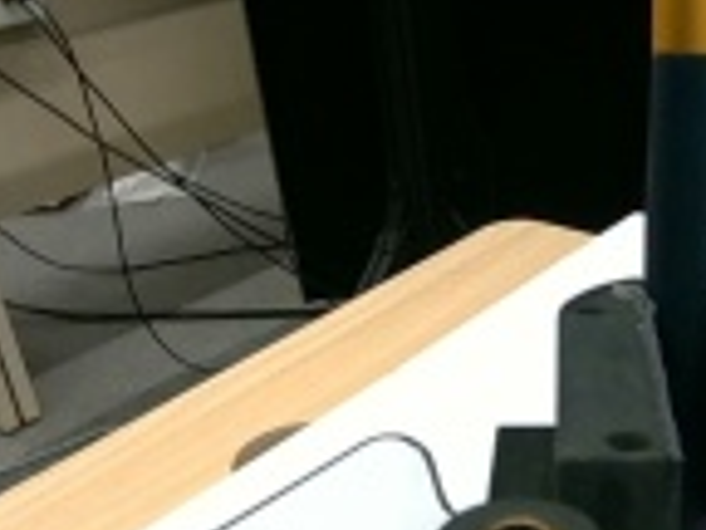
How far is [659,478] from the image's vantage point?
72mm

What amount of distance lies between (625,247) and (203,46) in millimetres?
1332

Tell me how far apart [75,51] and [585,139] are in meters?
0.787

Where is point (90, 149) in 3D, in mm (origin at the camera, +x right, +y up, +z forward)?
(-375, 170, 1724)

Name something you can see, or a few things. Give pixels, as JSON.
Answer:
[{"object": "dark shaft", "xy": [688, 252]}]

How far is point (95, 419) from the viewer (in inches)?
70.12

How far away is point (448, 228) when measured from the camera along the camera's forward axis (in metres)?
1.485

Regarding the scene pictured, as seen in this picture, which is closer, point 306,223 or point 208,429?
point 208,429

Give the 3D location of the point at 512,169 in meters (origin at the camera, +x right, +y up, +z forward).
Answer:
(0.209, 0.124, 1.380)

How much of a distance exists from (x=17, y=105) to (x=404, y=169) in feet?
1.848

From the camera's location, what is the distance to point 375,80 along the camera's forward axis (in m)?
1.458

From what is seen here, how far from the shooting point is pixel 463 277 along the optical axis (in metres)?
0.599

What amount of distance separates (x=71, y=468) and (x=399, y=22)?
97.9cm

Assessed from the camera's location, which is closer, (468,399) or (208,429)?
(468,399)

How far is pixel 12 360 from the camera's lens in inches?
69.41

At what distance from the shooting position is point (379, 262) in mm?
1537

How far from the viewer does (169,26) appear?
5.727 ft
